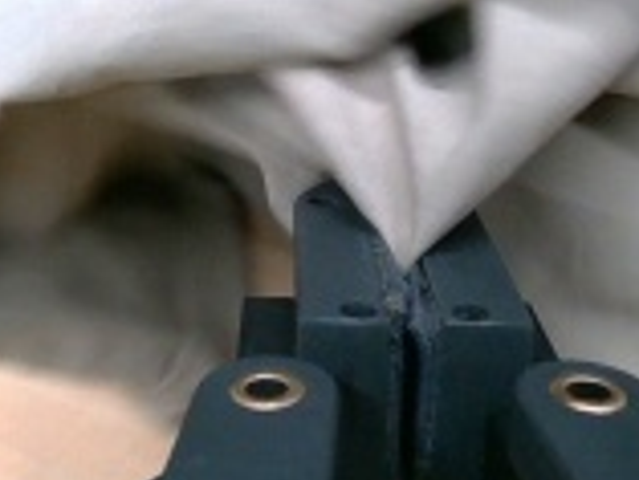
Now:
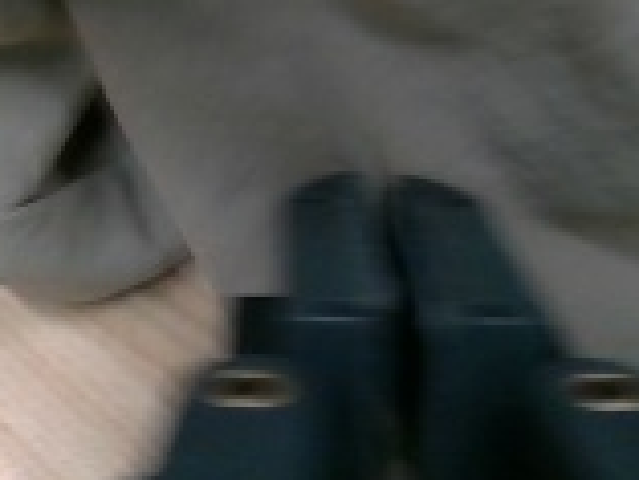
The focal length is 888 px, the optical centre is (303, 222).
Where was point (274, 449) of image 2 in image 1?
on the gripper
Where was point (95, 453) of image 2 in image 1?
out of view
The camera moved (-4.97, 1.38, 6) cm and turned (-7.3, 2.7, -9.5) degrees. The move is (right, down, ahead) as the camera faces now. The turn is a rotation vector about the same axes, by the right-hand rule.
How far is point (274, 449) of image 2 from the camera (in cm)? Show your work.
Match in image 1: it moves with the camera, so can't triangulate
Depth ~ 6.5 cm
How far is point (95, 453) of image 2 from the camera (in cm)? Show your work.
Match in image 1: out of view, so can't triangulate
Depth ~ 10.9 cm
